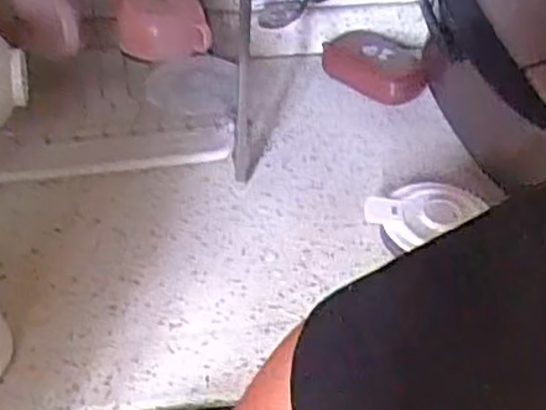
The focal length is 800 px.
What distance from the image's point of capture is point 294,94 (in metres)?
0.984

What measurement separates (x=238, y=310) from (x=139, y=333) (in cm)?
9.5

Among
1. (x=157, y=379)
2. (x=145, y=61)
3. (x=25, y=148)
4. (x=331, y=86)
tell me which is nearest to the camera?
(x=157, y=379)

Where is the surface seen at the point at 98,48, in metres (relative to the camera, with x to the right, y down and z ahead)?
(-0.196, -0.175, 0.902)

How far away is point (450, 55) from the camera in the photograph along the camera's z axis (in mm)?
929

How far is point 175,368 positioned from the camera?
688 millimetres

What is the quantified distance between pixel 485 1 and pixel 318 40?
0.213 m

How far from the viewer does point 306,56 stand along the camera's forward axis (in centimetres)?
107.2

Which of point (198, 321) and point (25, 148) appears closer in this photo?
point (198, 321)

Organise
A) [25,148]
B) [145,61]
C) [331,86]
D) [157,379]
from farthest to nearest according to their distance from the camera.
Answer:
1. [331,86]
2. [145,61]
3. [25,148]
4. [157,379]

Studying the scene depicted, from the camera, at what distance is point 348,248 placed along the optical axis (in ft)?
2.630

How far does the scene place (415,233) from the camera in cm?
78.6

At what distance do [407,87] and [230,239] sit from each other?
0.323 m

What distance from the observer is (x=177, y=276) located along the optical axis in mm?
763

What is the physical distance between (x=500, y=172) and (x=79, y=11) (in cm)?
49.1

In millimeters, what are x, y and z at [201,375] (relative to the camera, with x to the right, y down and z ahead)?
(-62, 147, 686)

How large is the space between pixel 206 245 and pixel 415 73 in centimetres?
36.5

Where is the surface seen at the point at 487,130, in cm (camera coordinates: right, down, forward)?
(21.5, -7.5, 81.4)

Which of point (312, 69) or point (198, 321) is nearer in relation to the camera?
point (198, 321)

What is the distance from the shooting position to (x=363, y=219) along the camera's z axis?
32.56 inches

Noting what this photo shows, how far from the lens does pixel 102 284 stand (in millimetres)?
759

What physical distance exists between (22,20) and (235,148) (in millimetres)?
264
